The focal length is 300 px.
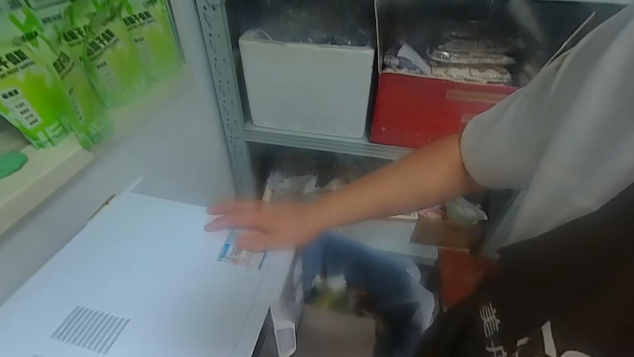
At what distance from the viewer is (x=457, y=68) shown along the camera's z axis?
3.113 feet

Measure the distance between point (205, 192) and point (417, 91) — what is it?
3.012 feet

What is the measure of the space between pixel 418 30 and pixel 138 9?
34.28 inches

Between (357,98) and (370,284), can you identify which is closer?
(357,98)

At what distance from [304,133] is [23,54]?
756 mm

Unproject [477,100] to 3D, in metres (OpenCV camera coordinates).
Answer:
(0.476, -0.232, 0.883)

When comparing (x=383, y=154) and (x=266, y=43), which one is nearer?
(x=266, y=43)

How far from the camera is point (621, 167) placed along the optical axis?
22.0cm

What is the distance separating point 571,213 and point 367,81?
2.558 ft

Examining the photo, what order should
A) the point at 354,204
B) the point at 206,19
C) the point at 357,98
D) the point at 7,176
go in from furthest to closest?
the point at 357,98 > the point at 206,19 > the point at 7,176 > the point at 354,204

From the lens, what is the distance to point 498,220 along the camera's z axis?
1221 millimetres

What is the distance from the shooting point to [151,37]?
729 mm

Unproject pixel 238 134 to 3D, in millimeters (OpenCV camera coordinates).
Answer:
(-308, -173, 1174)

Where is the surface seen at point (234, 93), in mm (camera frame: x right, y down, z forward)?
(-293, -302, 1063)

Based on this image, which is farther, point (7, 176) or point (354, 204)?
point (7, 176)

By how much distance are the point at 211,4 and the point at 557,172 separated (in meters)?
0.887

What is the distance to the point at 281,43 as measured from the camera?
2.865 feet

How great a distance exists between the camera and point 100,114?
0.603 metres

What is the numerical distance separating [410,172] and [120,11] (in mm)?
699

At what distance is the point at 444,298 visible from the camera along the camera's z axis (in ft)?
4.356

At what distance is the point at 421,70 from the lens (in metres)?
0.960

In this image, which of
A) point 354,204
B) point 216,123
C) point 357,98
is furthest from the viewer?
point 216,123

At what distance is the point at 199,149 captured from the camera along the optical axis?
3.774 feet
